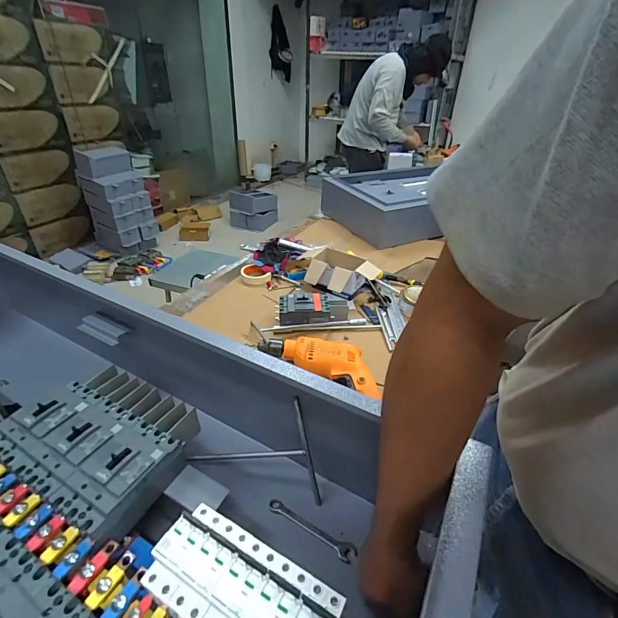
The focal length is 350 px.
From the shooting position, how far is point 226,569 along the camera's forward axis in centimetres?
32.9

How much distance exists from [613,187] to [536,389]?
20.7 cm

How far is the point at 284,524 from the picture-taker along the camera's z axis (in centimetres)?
52.0

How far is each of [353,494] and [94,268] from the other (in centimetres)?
234.6

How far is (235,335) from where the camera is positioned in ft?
2.958

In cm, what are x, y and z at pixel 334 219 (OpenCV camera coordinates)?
(11.0, -39.1, 154.3)

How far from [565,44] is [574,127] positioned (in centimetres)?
5.5

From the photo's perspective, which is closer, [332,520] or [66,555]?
[66,555]

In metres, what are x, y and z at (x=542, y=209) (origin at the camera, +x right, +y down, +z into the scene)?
(0.119, -0.051, 0.180)

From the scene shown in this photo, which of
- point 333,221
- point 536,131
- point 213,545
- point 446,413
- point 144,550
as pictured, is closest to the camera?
point 536,131

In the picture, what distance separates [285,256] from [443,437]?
0.871 m

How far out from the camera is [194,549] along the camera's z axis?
342 millimetres

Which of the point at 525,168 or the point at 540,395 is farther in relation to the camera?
the point at 540,395

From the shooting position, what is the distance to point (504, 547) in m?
0.454

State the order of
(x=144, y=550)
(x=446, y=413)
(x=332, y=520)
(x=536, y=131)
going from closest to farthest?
(x=536, y=131), (x=446, y=413), (x=144, y=550), (x=332, y=520)

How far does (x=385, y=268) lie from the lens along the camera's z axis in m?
1.217

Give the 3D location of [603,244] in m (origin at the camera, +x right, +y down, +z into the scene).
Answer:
(0.148, -0.032, 0.177)

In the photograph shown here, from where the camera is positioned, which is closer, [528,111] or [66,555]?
[528,111]

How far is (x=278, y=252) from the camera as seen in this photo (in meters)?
1.172

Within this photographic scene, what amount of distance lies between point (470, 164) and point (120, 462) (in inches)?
18.25

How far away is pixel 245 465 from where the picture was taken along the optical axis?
0.589 m

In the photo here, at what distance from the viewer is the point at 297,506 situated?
1.777 ft

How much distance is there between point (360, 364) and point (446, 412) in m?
0.440
